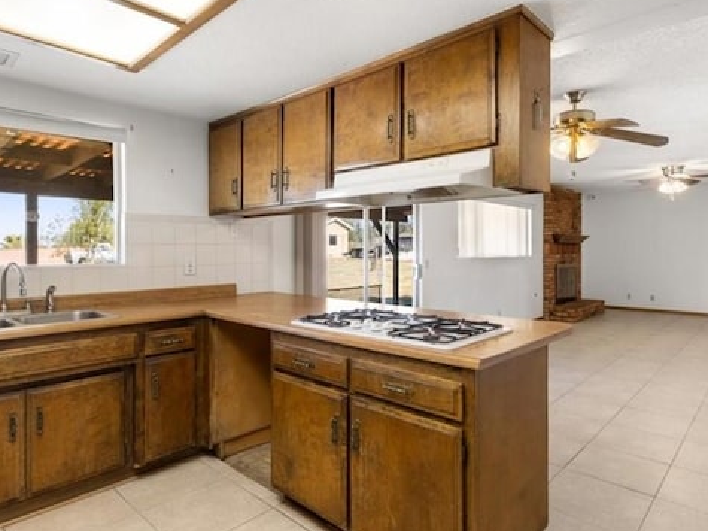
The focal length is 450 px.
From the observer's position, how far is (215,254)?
3.52 m

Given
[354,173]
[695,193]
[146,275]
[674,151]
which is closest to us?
[354,173]

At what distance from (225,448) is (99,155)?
6.91 ft

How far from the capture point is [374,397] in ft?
5.79

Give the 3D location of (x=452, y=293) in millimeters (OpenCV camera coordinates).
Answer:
(1250, 346, 5589)

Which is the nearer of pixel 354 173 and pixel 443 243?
pixel 354 173

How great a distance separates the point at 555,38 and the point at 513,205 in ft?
15.8

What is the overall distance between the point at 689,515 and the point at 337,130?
104 inches

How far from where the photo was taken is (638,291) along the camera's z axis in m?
8.59

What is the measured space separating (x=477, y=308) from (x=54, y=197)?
4876mm

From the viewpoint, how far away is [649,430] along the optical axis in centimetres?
307

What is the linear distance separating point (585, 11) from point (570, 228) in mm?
7595

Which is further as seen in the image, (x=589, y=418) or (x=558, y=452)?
(x=589, y=418)

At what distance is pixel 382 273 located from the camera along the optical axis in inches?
207

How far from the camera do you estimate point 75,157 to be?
3.01m

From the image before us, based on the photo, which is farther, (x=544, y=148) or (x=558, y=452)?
(x=558, y=452)

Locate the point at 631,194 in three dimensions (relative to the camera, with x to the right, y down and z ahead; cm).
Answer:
(547, -140, 852)

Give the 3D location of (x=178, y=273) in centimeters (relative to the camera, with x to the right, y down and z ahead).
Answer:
(-127, 6, 333)

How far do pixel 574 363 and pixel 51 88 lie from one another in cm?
524

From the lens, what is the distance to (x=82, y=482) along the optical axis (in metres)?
2.39

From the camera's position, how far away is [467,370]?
1.47m

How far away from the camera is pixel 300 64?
2.40 metres

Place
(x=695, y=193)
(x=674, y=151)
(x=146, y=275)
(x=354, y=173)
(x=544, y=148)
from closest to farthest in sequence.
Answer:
(x=544, y=148)
(x=354, y=173)
(x=146, y=275)
(x=674, y=151)
(x=695, y=193)
